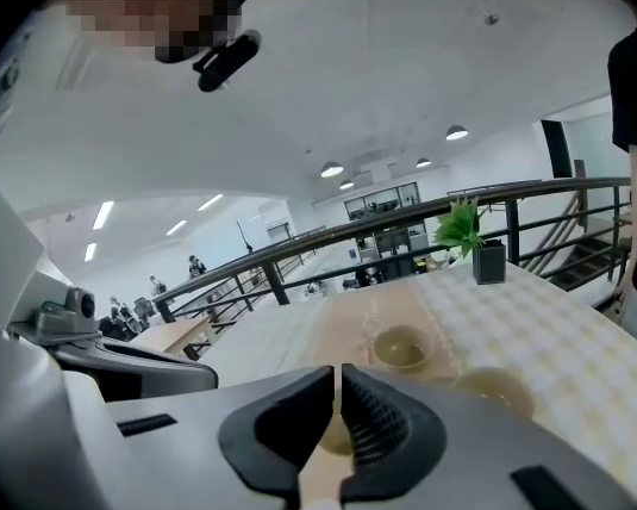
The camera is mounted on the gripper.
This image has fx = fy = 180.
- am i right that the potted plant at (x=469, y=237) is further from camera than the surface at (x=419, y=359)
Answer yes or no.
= Yes
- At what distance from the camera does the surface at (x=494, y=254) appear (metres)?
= 0.370
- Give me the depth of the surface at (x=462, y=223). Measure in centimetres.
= 38.0
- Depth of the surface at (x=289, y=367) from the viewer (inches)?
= 15.5
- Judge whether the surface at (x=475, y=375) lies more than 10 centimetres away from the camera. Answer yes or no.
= Yes
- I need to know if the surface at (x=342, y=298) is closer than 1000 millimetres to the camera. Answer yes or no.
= Yes
